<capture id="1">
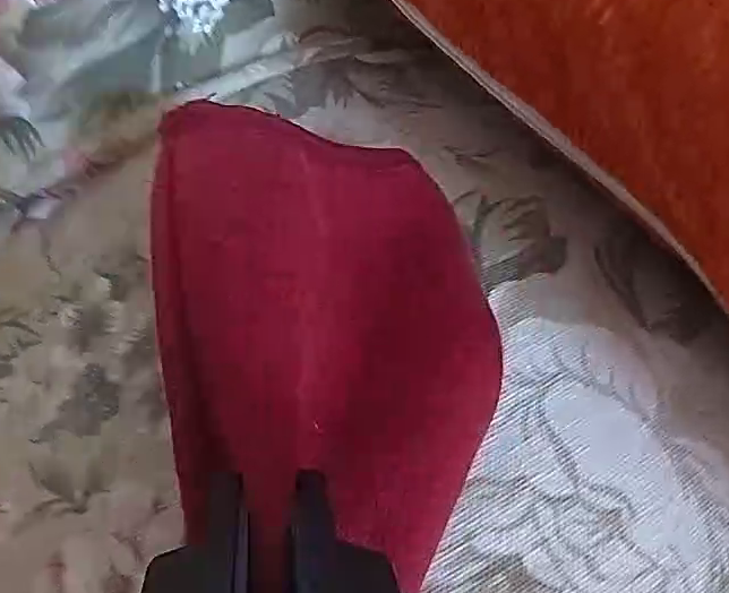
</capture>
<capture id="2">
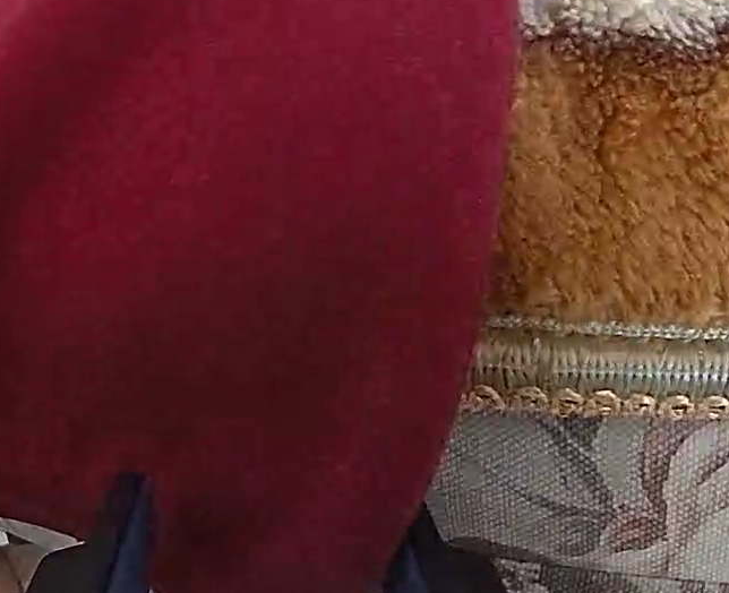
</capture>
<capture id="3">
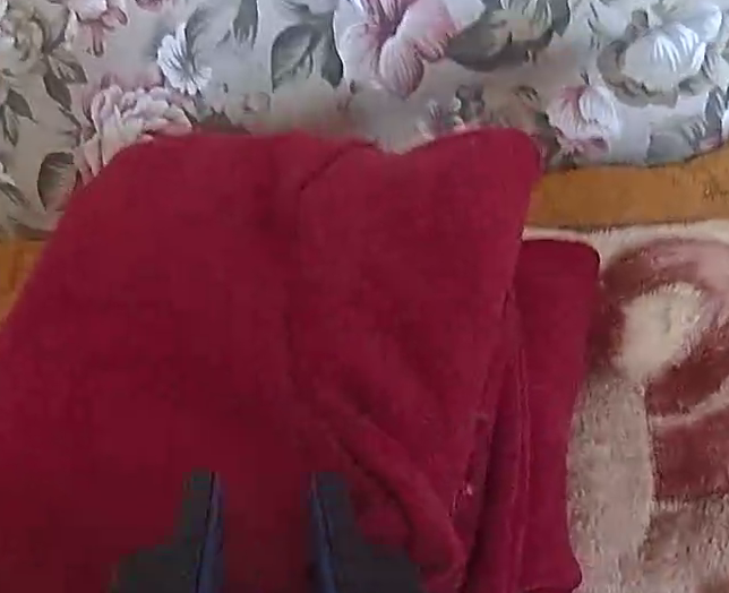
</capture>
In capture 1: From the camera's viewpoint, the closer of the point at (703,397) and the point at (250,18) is the point at (703,397).
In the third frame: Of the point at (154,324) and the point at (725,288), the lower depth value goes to the point at (154,324).
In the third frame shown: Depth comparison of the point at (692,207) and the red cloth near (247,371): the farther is the point at (692,207).
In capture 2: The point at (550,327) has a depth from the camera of 95 millimetres.
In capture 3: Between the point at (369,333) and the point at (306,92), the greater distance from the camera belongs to the point at (306,92).
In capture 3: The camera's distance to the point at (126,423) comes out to 165 millimetres.
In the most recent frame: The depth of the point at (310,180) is 230 millimetres.
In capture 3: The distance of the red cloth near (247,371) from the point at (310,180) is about 84 millimetres.
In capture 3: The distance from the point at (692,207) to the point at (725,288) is 65 millimetres.
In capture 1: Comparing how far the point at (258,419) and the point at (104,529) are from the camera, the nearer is the point at (258,419).
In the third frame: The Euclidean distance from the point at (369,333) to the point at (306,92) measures 203 millimetres.
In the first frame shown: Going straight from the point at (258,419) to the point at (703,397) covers 144 millimetres.
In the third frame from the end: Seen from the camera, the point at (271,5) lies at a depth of 269 millimetres.
